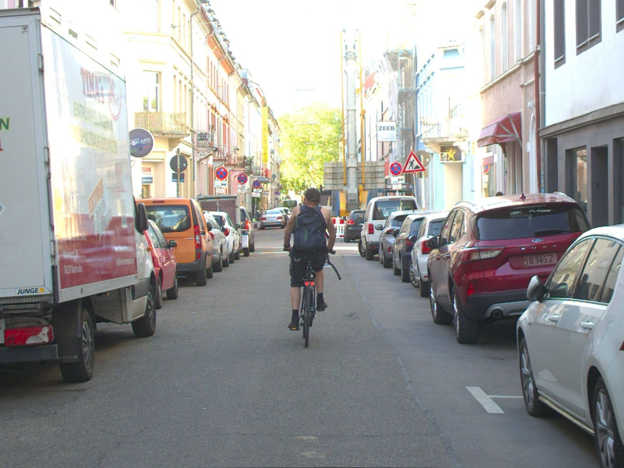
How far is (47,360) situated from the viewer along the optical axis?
11.2 metres

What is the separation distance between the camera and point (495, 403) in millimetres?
10751

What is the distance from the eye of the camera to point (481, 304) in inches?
587

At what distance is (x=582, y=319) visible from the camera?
27.1ft

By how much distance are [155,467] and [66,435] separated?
5.37 feet

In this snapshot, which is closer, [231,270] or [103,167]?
[103,167]

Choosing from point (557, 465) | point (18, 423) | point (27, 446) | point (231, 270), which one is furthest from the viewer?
point (231, 270)

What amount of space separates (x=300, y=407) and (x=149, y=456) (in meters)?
2.32

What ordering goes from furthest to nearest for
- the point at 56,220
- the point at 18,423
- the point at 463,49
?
1. the point at 463,49
2. the point at 56,220
3. the point at 18,423

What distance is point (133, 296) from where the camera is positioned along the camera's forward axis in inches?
606

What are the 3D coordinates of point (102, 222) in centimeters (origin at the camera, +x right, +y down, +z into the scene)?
(-196, -11, 1250)

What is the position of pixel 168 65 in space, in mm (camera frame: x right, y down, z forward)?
(-6398, -7459, 59683)

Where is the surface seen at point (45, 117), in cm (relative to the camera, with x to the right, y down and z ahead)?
(-215, -93, 1082)

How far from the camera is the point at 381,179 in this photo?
228 ft

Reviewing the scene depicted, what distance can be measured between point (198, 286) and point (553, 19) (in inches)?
448

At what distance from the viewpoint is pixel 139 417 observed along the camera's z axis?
1024 centimetres

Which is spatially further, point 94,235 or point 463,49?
point 463,49

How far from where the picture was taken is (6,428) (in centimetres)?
991

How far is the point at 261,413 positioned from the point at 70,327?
273 cm

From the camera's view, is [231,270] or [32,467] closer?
[32,467]

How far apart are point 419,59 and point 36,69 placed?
64.7 meters

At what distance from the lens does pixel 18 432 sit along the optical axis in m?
9.63

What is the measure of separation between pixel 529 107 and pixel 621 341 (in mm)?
29599
